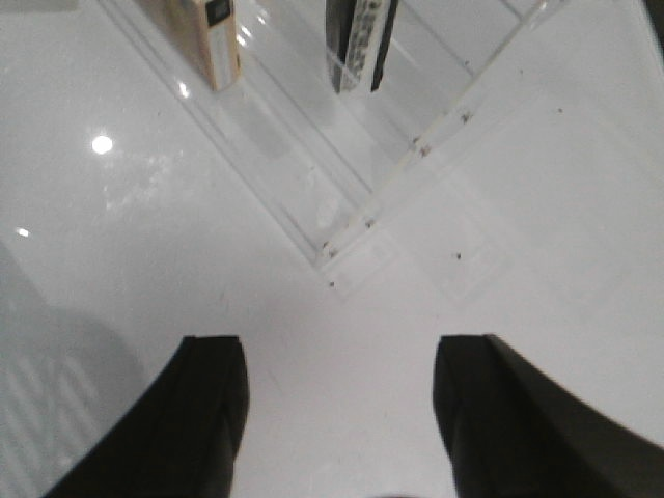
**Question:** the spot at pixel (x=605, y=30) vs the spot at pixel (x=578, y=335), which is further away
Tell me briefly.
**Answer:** I'd go with the spot at pixel (x=605, y=30).

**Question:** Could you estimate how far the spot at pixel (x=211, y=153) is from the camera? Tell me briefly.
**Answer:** 35.5 cm.

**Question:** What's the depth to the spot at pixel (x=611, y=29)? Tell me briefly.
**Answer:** 42.4 cm, roughly.

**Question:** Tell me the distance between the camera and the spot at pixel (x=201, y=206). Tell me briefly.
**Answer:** 34.2 cm, roughly.

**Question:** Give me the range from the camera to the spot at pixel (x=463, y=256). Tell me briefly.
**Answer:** About 35.0 cm from the camera.

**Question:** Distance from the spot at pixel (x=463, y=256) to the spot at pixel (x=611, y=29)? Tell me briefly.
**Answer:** Best guess: 24.4 cm.

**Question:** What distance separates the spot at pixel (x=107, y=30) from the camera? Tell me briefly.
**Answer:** Somewhere near 37.6 cm.

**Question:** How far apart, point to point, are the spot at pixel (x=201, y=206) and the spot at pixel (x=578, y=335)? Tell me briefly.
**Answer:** roughly 26.4 cm

